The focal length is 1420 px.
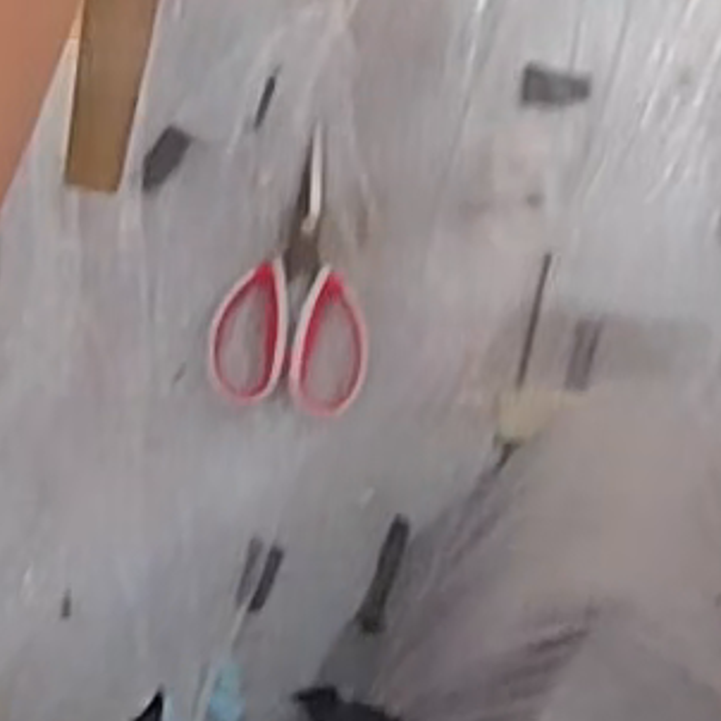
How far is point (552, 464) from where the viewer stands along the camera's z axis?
0.794 metres

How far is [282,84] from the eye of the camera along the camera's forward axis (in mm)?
911

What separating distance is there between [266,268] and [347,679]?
10.37 inches

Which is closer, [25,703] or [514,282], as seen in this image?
[25,703]

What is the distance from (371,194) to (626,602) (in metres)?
0.322

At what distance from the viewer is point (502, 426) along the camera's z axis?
0.921 m

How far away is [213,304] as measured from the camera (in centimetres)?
89.2

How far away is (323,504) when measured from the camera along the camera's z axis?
0.895 m

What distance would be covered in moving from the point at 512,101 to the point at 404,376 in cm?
19.3

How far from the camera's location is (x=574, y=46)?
956 mm

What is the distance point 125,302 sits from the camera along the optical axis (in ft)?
2.879

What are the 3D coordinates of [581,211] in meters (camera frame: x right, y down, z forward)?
(0.142, -0.097, 0.947)

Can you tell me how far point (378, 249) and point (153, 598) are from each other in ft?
0.860

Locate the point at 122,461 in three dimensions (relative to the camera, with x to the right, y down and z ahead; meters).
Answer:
(-0.147, 0.063, 0.869)

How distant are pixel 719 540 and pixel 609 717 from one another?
0.497 ft

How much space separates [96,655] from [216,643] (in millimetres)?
74

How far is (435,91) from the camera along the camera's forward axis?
934 mm

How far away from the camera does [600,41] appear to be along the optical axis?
37.86 inches

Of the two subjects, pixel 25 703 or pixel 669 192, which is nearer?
pixel 25 703

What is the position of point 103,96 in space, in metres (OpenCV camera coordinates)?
(-0.124, -0.128, 0.683)

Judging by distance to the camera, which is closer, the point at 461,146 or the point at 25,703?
the point at 25,703
